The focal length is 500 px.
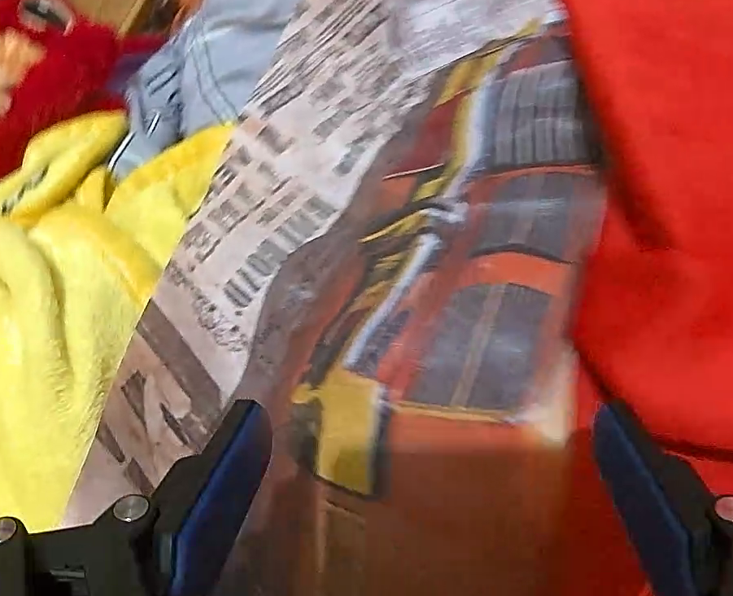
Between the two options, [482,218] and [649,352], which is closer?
[649,352]

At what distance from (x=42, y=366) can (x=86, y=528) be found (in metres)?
0.089

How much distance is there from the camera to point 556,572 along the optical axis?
0.120m

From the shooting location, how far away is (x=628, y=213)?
154 mm

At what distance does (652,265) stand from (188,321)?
165 millimetres

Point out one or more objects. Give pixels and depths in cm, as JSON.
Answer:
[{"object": "blue garment", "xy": [236, 29], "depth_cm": 25.2}, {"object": "yellow fleece", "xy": [16, 322], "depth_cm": 14.7}, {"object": "bed cover", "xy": [366, 176], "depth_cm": 22.3}]

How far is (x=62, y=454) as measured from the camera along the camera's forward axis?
123 millimetres

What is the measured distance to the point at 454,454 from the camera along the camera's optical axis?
146 mm

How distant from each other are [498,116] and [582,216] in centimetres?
6.7

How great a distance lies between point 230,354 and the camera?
0.607ft

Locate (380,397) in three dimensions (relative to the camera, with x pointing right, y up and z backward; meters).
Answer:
(0.004, -0.033, -0.162)

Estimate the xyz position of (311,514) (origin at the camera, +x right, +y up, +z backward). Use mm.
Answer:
(-18, -67, -144)

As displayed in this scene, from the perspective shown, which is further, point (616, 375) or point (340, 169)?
point (340, 169)

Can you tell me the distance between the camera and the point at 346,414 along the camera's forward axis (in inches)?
6.38

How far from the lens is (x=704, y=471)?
11.5cm

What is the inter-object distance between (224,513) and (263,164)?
17.4 centimetres

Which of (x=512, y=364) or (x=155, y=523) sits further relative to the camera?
(x=512, y=364)

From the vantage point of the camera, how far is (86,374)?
5.52 inches
